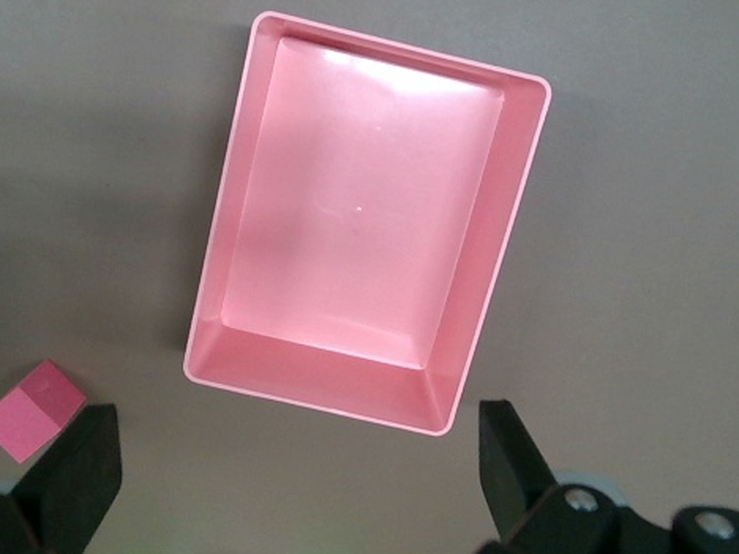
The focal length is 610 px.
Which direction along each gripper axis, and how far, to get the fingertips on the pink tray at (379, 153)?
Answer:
Right by 5.3 cm, then up by 4.4 cm, then forward by 43.1 cm.
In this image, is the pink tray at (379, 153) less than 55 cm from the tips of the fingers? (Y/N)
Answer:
Y.
